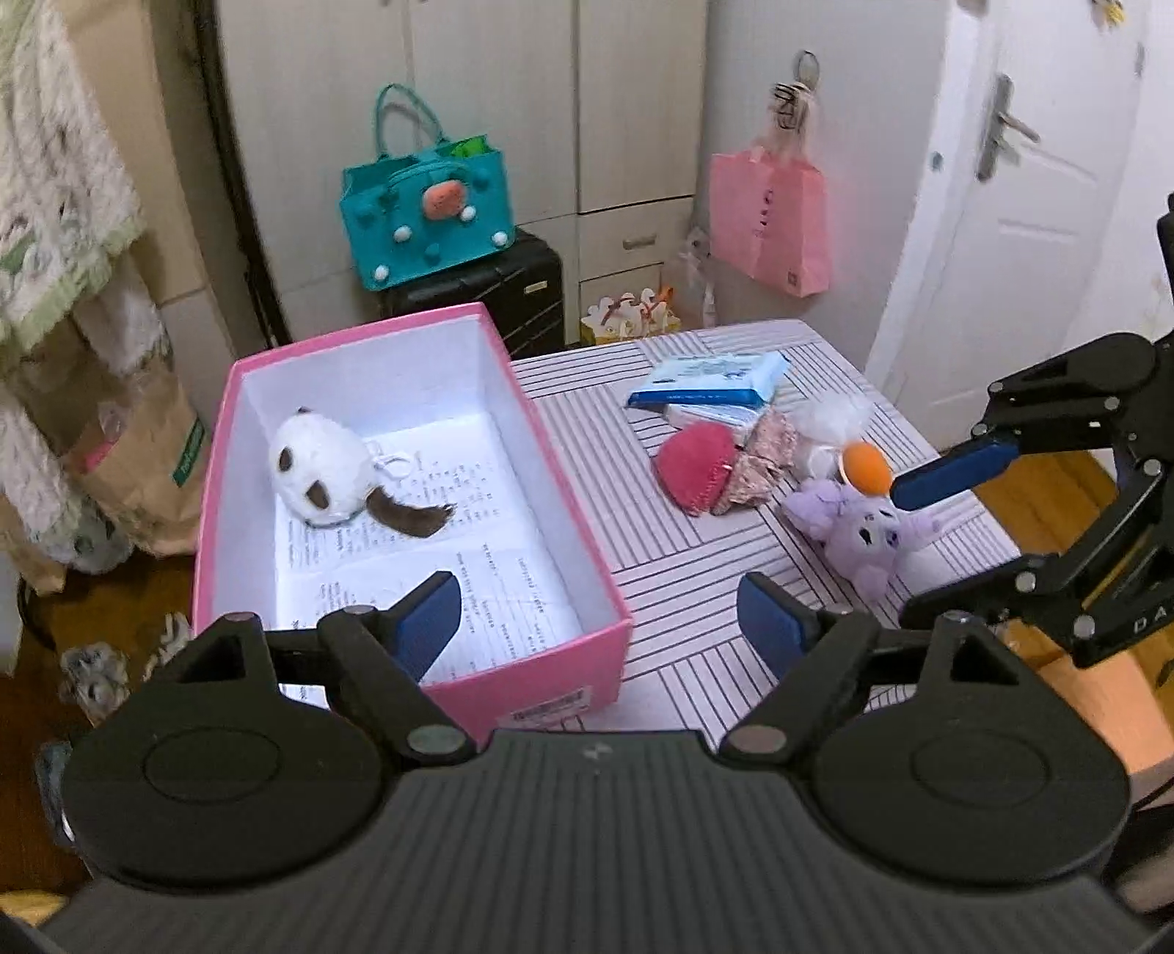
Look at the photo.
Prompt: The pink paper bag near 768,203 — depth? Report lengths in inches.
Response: 40.0 inches

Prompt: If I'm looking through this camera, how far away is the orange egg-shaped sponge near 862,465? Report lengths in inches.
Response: 15.7 inches

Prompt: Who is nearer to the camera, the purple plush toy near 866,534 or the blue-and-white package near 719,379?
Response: The purple plush toy

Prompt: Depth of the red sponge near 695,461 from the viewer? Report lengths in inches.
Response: 15.5 inches

